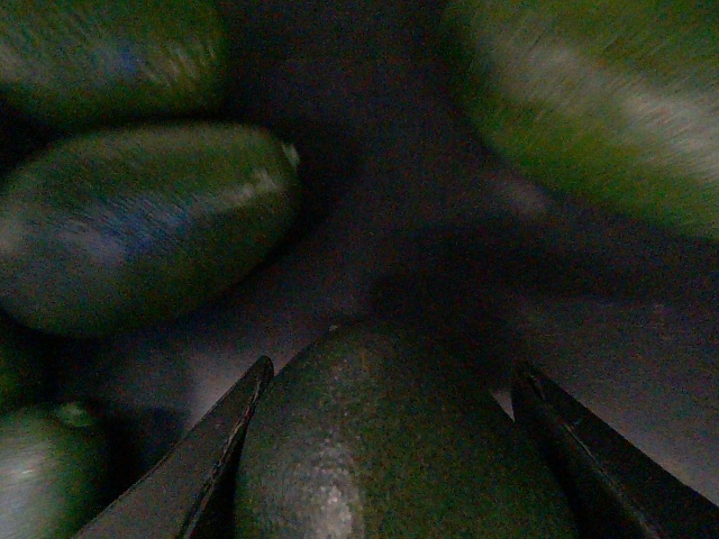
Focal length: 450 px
range to the point at (128, 318): 12cm
depth at the point at (129, 58): 12cm
estimated depth of the point at (515, 387): 10cm
Euclidean the point at (308, 437)–the point at (20, 502): 10cm
the point at (202, 383) z distance from camera: 14cm
depth to the point at (20, 502): 11cm
